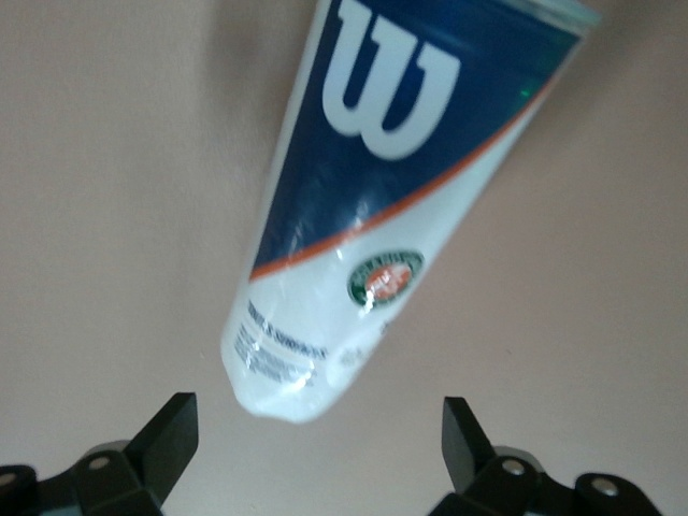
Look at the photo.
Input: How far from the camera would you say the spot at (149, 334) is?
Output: That's 27.9 centimetres.
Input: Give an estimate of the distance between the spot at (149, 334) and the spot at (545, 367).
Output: 27.7 centimetres
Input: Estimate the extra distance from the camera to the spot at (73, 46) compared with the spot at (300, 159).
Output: Around 3.6 centimetres deeper.
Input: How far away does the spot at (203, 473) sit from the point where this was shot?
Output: Its depth is about 41.9 centimetres.
